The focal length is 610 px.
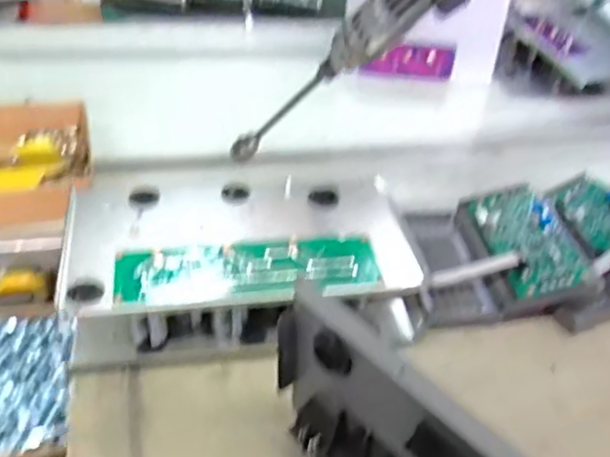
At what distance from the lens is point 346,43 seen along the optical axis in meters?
0.531

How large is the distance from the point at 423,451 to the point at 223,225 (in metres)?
0.276

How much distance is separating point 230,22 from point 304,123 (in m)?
0.246

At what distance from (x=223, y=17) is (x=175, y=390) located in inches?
29.66

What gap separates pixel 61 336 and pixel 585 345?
465 millimetres

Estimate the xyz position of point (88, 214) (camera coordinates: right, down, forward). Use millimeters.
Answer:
(-182, -11, 526)

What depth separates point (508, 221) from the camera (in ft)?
1.966

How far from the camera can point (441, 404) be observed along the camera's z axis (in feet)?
0.952

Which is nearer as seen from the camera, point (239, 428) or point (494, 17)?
point (239, 428)

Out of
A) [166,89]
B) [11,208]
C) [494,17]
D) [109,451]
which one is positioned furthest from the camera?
[166,89]

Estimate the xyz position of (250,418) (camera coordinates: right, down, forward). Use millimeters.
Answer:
(-41, 142, 451)

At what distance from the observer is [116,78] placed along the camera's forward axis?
3.217ft

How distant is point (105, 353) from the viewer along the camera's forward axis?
1.584 feet

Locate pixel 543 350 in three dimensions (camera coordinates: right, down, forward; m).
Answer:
(0.209, 0.108, 0.524)

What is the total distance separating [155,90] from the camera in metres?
0.995

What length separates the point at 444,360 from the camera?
0.515 meters

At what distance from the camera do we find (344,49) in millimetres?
538

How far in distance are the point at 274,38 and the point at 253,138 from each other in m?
0.387

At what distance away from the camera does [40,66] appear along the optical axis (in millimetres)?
943

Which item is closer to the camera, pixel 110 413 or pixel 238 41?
pixel 110 413

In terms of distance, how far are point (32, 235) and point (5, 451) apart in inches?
8.58

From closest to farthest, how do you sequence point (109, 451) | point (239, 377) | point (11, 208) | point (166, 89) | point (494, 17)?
point (109, 451) < point (239, 377) < point (11, 208) < point (494, 17) < point (166, 89)

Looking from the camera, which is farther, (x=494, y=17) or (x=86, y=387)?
(x=494, y=17)
